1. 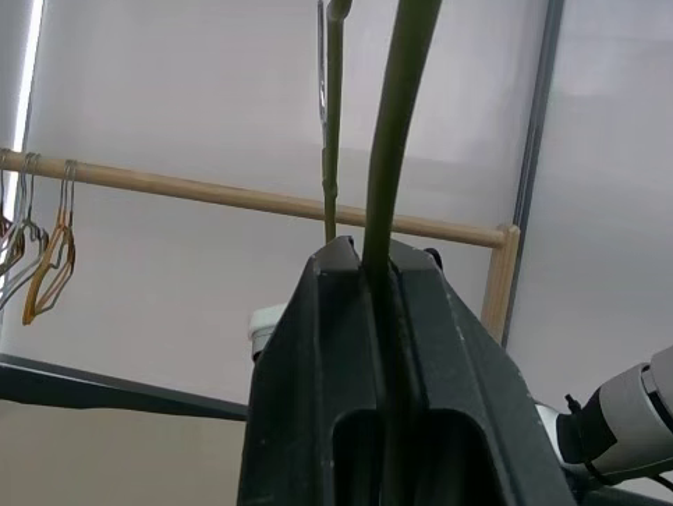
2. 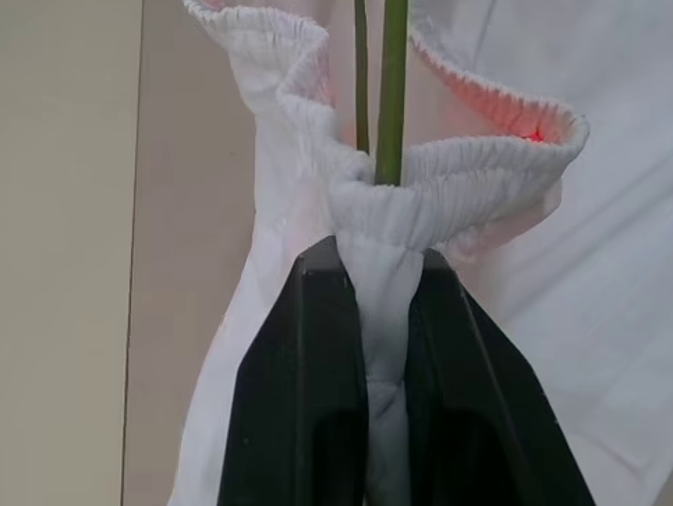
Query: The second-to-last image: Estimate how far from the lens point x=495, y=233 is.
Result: Somewhere near 0.807 m.
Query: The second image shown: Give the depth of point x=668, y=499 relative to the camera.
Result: 0.221 m or so.
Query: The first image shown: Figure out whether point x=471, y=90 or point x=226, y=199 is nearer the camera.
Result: Point x=226, y=199 is nearer the lens.
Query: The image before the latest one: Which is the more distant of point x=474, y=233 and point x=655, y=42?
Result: Point x=655, y=42 is farther.
